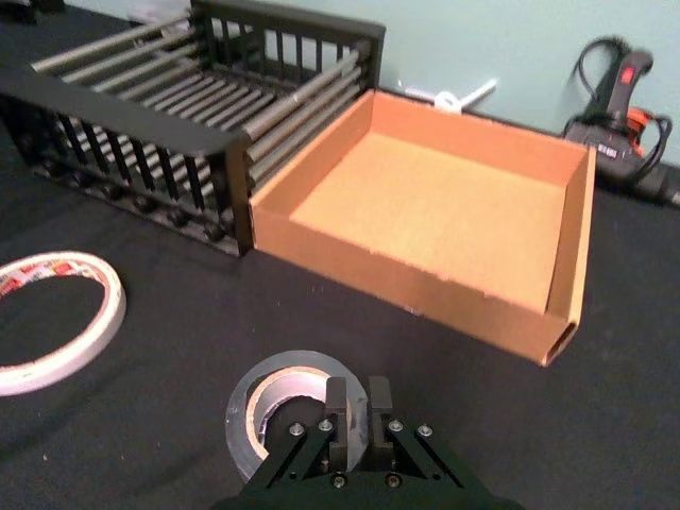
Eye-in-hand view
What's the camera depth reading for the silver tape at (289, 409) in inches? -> It's about 8.1 inches away.
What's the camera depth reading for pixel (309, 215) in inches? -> It's about 12.7 inches away.
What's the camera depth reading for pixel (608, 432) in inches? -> It's about 8.3 inches away.
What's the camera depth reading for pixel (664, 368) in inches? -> It's about 9.4 inches away.
